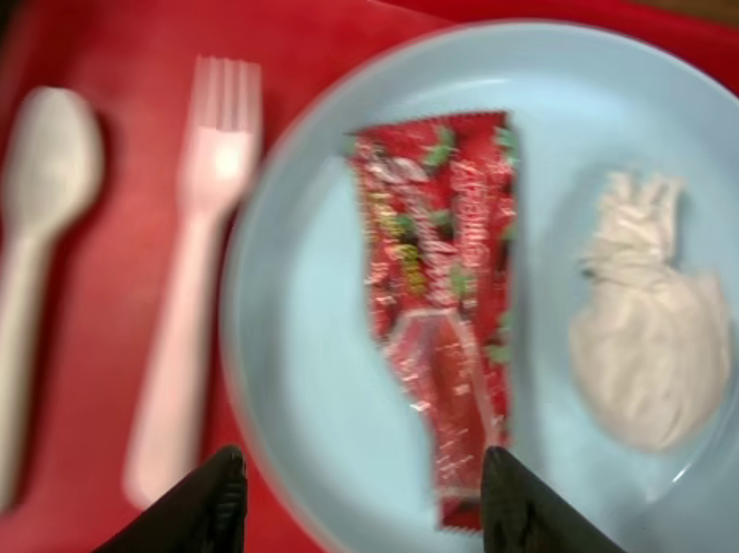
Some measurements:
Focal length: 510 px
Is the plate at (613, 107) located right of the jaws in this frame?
yes

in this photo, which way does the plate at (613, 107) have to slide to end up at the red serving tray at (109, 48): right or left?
left

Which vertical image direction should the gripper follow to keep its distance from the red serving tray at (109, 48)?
down

